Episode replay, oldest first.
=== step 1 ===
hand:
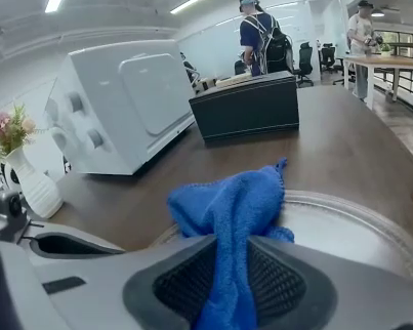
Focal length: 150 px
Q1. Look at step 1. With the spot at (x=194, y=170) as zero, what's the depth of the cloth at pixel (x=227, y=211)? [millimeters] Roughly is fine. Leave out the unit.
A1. -152

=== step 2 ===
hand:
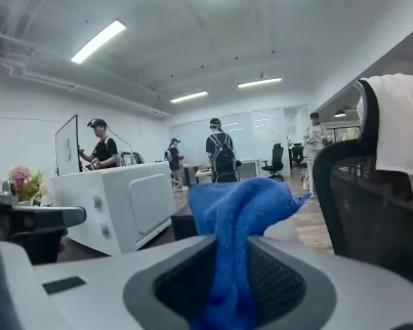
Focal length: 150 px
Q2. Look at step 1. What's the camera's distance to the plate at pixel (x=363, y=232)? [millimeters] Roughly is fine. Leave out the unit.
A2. 76

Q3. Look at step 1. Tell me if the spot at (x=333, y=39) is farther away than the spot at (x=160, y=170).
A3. yes

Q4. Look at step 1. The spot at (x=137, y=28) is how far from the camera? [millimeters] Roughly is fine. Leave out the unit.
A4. 3204

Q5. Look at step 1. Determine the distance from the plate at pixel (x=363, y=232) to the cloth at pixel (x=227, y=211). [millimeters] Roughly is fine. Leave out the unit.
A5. 108

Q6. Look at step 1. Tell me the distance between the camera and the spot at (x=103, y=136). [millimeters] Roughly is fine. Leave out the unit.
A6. 258

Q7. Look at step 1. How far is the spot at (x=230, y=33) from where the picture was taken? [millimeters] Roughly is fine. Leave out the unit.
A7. 3533

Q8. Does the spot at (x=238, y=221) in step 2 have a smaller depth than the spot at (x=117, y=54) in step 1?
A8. yes

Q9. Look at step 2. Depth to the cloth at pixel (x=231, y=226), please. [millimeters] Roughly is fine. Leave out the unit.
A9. 107

